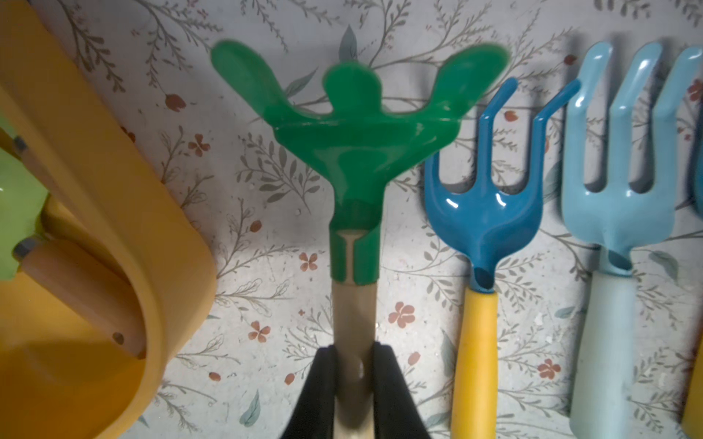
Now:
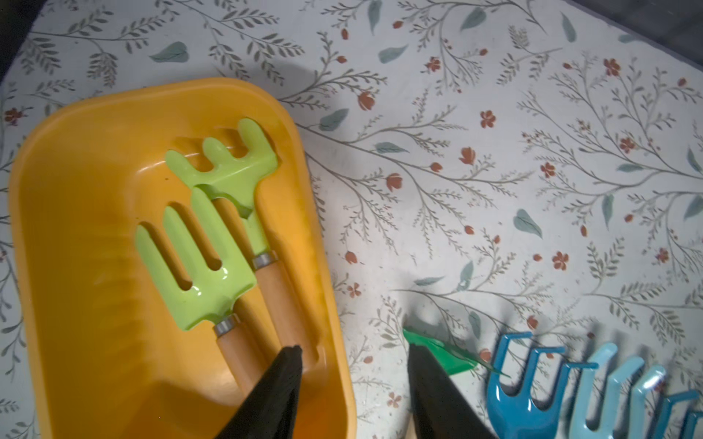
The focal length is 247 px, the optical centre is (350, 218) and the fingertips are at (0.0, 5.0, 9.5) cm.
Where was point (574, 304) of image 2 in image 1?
[532, 22]
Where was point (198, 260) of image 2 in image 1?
out of view
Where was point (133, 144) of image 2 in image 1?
out of view
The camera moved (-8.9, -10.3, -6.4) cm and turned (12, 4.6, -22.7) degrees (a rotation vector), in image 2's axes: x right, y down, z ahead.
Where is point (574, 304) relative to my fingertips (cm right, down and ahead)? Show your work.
Match in image 1: (532, 22)
Lens distortion: small, but non-square pixels can throw off triangulation
Depth by eye ≈ 22.9 cm
Right of the camera ≈ 20.9 cm
Down from the camera ≈ 7.4 cm
Offset = (right, down, depth) − fingertips = (20.9, 7.4, 22.9) − (0.0, 5.0, 9.5) = (20.9, 2.4, 13.4) cm
Would closing now pinch that exact spot? no
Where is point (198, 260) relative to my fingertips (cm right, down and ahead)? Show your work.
Match in image 1: out of view, so can't triangulate
Depth by eye ≈ 19.5 cm
Right of the camera ≈ -12.0 cm
Down from the camera ≈ 3.1 cm
Offset = (right, down, depth) − fingertips = (-12.0, 3.1, 19.5) − (0.0, 5.0, 9.5) = (-12.0, -1.9, 10.0) cm
Would closing now pinch that exact spot? no
